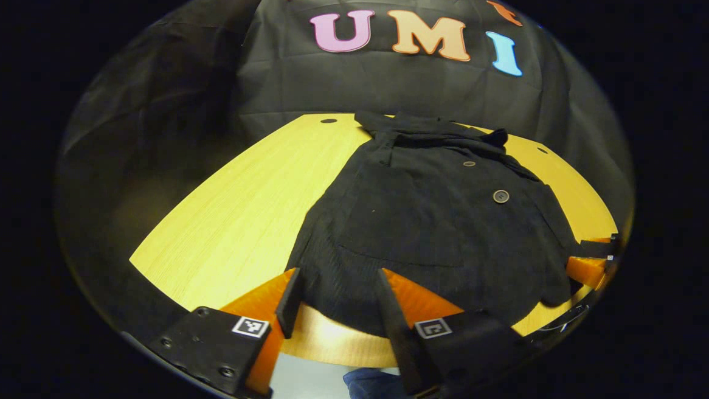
Prompt: In the actual world, the black buttoned coat seen at x=433, y=230 is how far from the round yellow table seen at x=239, y=217 in meters? Roughly is fine.
Response: About 0.21 m.

Prompt: In the actual world, pixel x=416, y=97 is how far from pixel x=359, y=338 in meters? Roughly is fine.
Response: About 0.88 m.

Prompt: In the actual world, pixel x=311, y=140 is how far from pixel x=464, y=84 in meters? Roughly is fine.
Response: About 0.72 m.

